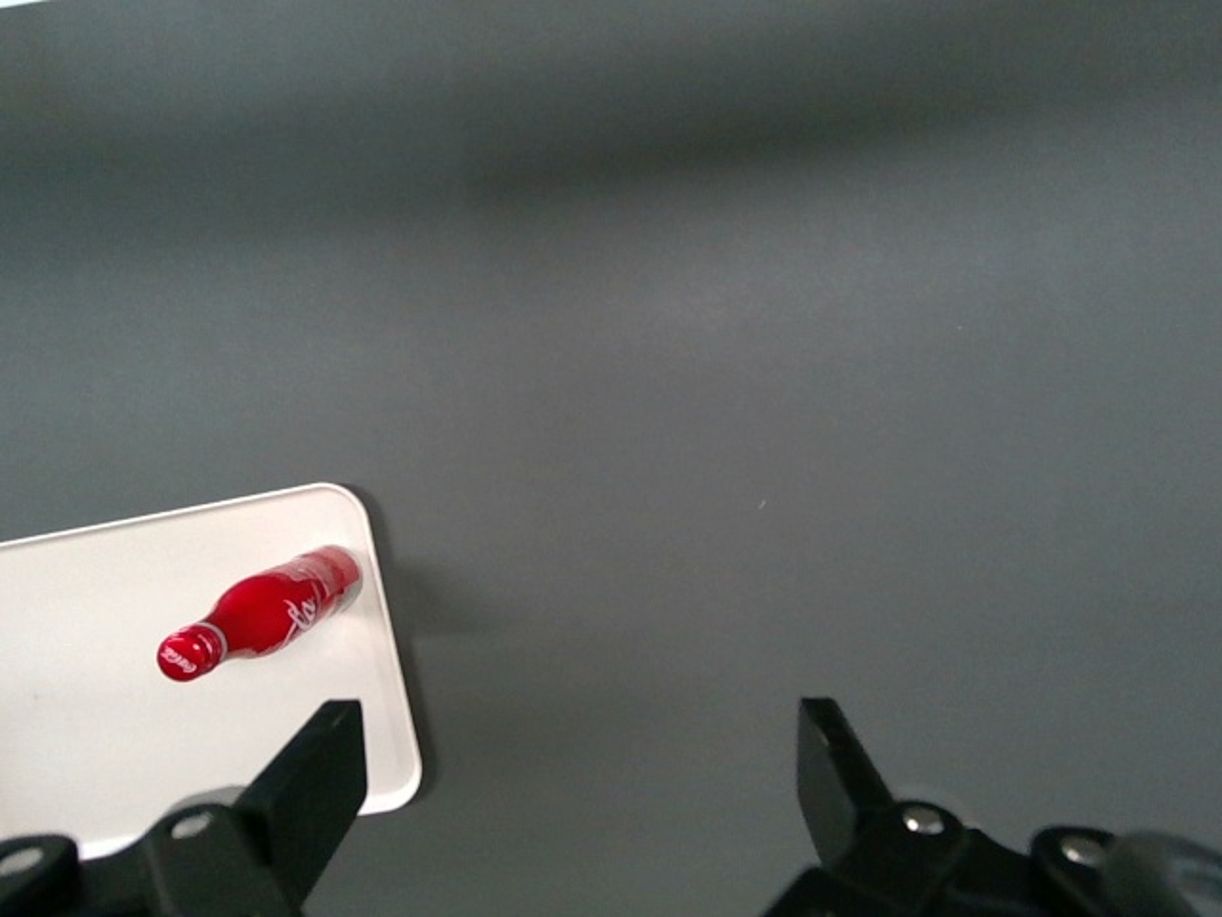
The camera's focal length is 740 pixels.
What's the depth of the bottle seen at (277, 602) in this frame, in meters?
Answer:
0.463 m.
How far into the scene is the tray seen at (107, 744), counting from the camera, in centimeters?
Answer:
58.6 cm.
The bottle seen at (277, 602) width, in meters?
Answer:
0.050 m.
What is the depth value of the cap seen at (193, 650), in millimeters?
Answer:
396 mm.
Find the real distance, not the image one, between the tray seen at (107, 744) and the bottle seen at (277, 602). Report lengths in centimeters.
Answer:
26.9 cm.
